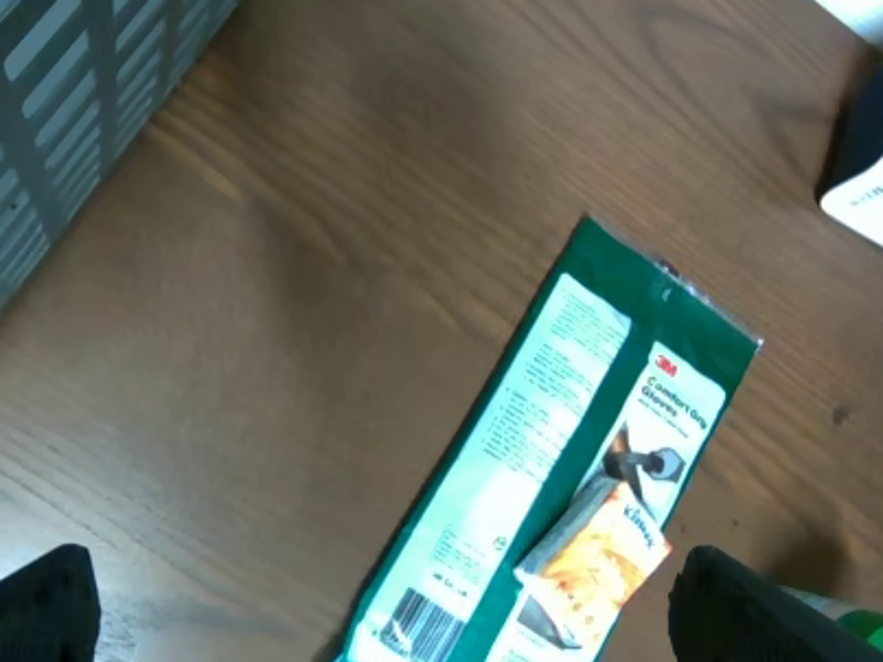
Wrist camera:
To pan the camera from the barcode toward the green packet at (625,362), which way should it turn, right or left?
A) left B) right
B)
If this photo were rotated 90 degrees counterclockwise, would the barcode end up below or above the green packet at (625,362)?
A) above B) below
B)
